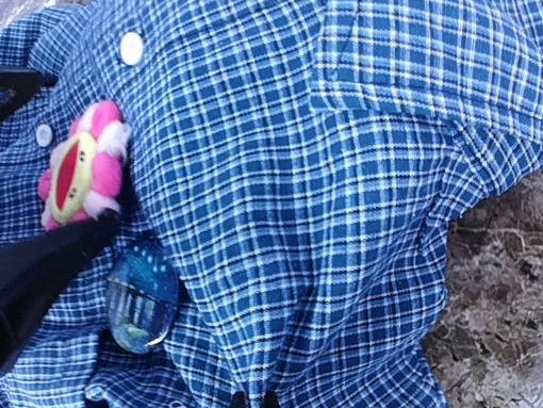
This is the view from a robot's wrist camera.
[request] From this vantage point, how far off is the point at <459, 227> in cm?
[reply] ~12.5 centimetres
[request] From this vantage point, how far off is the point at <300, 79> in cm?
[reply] ~10.9 centimetres
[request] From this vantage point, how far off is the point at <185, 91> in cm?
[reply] ~11.7 centimetres
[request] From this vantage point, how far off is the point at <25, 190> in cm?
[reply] ~15.8 centimetres
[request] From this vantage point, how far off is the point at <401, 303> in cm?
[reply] ~10.5 centimetres
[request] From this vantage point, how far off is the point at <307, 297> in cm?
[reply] ~9.9 centimetres
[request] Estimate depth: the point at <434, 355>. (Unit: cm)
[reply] ~12.0 centimetres
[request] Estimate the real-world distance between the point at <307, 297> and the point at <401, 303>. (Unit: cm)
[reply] ~3.2 centimetres
